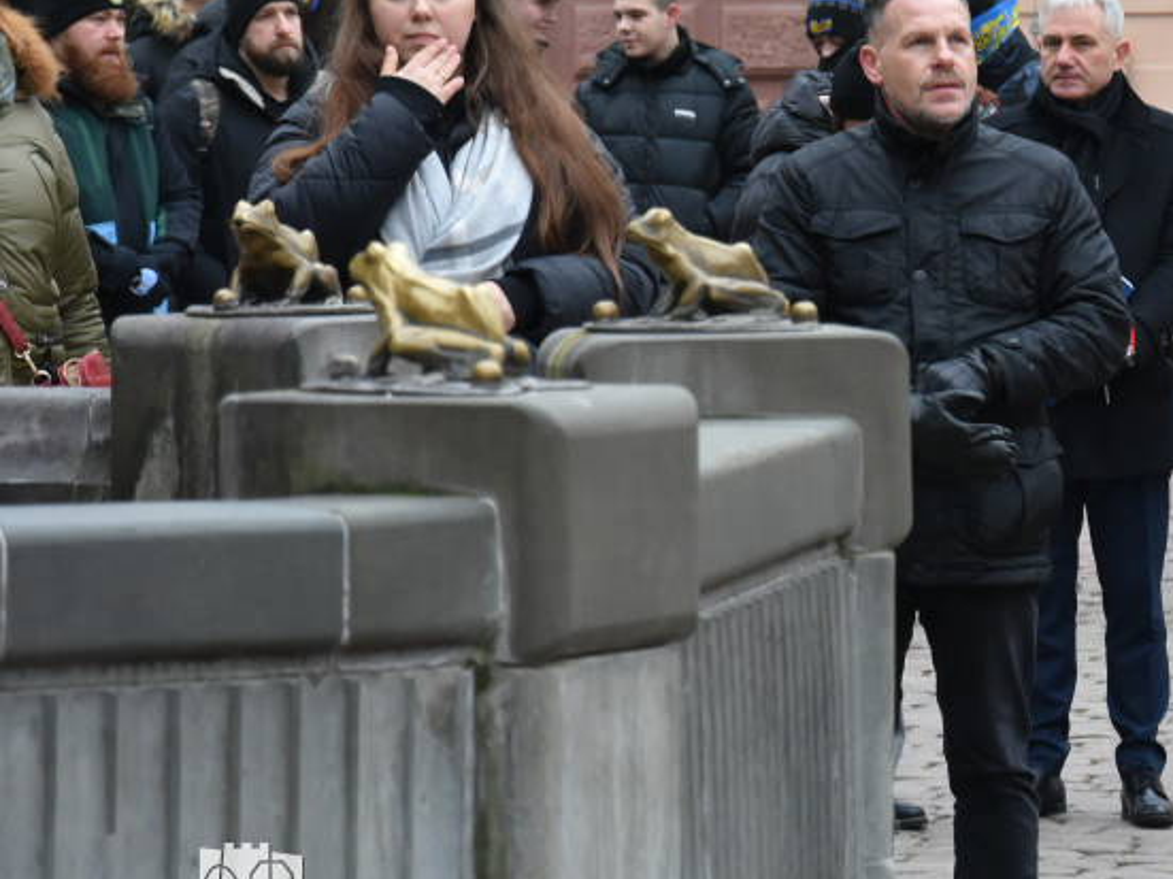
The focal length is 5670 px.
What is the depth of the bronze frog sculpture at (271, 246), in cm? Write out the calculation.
Edge pixels: (216, 294), (341, 294)
True size ≈ 16.8 cm
Size in the image = 341 - 216 = 125 px
Distance = focal length * true size / size in the image = 5670 * 16.8 / 125 = 762.0 cm
